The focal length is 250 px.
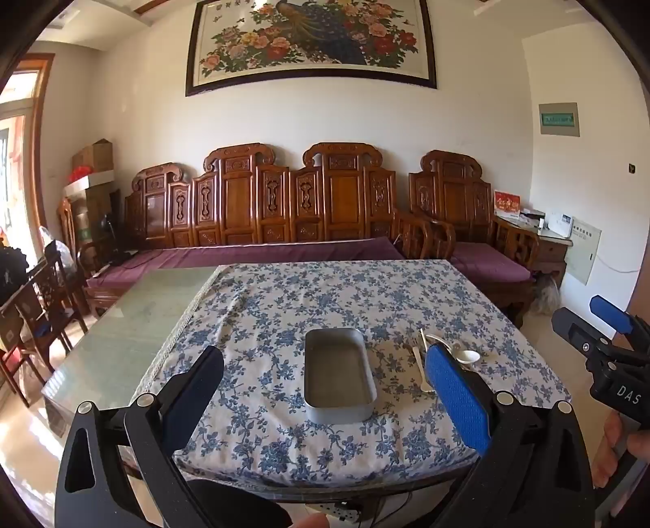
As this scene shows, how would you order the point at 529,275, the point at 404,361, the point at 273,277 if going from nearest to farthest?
the point at 404,361 < the point at 273,277 < the point at 529,275

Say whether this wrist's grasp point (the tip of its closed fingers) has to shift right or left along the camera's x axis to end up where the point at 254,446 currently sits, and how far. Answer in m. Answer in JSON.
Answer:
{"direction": "left", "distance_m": 0.116}

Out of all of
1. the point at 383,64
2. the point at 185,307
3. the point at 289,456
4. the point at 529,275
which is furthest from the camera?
the point at 383,64

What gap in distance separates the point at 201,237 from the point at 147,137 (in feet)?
3.281

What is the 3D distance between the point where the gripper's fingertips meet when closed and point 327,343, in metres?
0.439

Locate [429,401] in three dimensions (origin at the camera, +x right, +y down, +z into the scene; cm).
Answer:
(20.0, 24.0, 40.6)

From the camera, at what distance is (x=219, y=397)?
41.7cm

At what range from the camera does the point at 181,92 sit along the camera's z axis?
1254 mm

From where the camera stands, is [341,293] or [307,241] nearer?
[341,293]

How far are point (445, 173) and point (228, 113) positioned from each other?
158.6 cm

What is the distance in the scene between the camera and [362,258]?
1307 millimetres

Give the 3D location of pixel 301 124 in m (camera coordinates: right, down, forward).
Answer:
(-0.153, -1.007, 1.440)

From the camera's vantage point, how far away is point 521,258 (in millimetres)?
1252

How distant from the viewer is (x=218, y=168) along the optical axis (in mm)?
1497

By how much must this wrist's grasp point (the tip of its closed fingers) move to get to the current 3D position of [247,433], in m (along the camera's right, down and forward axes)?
(-0.133, 0.235, 0.221)

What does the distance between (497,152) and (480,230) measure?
0.686 m

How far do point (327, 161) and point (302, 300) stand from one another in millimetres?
1121

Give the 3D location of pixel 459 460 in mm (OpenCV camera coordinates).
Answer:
(235, 321, 300)

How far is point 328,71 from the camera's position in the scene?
49.61 inches

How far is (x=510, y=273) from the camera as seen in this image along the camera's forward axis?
3.653ft

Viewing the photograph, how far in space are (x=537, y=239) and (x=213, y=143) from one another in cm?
220.1

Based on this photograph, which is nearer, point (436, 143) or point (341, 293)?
point (341, 293)

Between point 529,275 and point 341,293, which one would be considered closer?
point 341,293

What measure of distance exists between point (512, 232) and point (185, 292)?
1.870m

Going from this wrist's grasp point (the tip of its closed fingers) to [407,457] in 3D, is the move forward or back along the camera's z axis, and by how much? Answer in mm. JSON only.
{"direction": "forward", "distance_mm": 175}

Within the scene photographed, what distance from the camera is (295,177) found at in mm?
1536

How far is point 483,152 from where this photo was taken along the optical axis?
4.834ft
